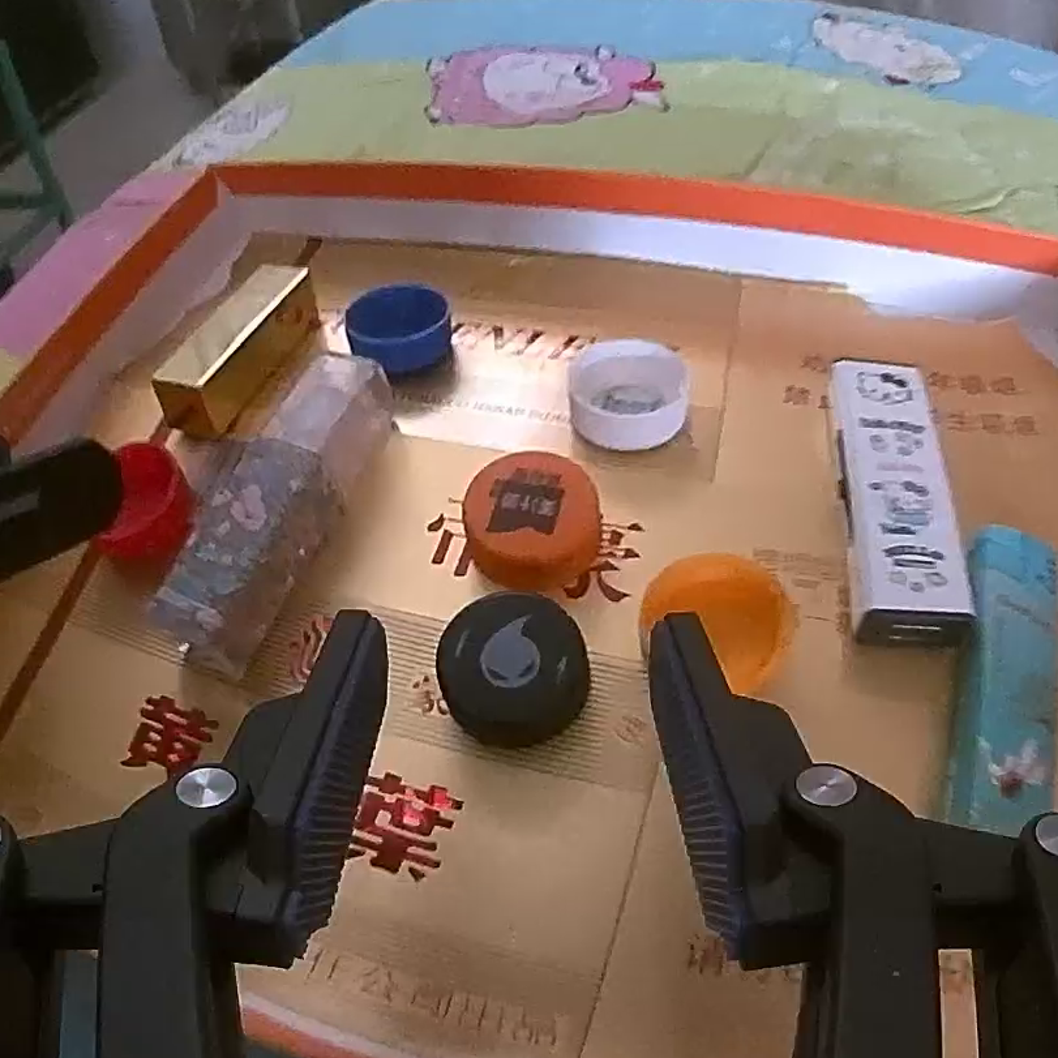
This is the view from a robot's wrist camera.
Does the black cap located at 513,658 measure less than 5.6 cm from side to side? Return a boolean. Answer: True
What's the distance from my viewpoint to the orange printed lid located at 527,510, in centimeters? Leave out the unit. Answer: 16.9
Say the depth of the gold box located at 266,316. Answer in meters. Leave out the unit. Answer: 0.219
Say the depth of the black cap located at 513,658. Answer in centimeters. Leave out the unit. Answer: 14.8
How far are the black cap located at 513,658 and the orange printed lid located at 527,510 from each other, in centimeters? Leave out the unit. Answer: 3.4
